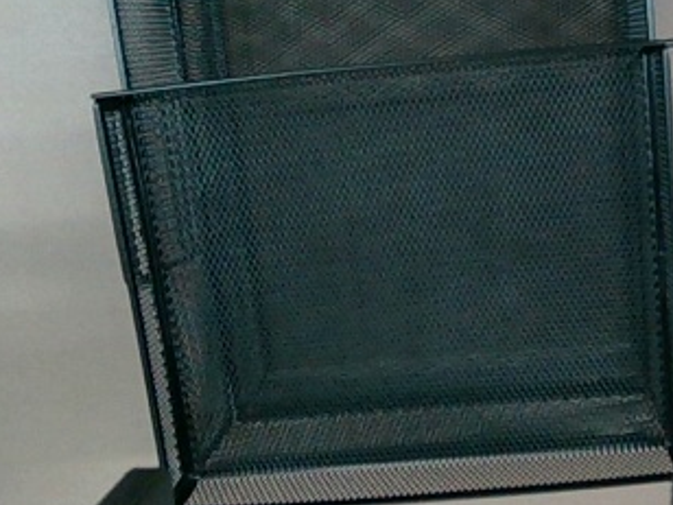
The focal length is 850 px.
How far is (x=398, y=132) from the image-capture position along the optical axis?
504mm

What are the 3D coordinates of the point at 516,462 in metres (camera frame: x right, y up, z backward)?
(0.087, -0.100, -0.404)

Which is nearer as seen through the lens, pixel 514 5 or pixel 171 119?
pixel 171 119

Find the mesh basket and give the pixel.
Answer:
[405,130]

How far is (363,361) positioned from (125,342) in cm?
15.8

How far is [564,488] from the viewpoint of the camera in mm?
386

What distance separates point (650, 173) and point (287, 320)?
256mm

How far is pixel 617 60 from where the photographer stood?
34.7 centimetres

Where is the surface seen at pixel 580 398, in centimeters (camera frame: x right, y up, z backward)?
(13.6, -8.2, -46.3)

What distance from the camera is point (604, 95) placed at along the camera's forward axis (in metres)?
0.470

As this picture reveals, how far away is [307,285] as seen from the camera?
0.538m

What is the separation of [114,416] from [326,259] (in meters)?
0.184

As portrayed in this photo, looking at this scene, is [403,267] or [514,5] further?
[403,267]

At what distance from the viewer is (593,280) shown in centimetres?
49.5

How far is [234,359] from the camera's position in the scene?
1.668ft

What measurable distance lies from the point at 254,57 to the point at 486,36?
0.140 meters

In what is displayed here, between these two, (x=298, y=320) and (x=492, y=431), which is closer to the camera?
(x=492, y=431)

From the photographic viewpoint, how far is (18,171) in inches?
22.33
